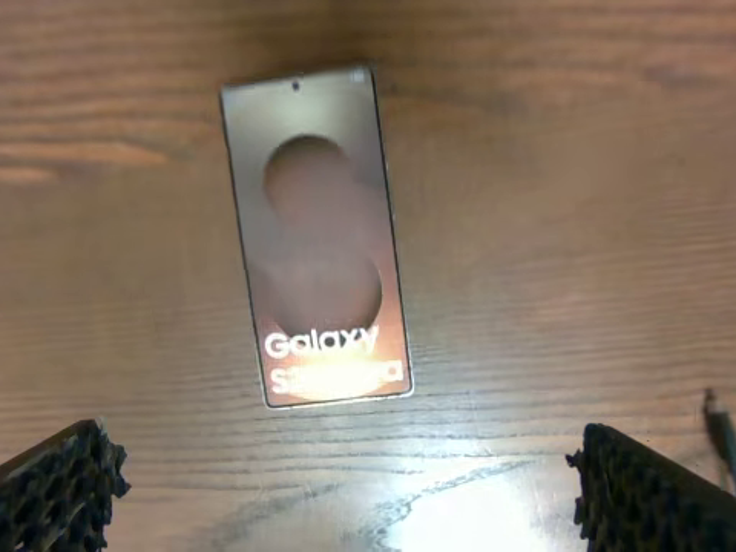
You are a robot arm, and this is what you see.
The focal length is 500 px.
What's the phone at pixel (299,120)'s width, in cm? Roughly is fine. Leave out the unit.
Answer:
8
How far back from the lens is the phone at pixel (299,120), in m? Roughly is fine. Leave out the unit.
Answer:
0.24
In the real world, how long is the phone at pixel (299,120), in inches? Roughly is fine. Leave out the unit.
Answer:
6
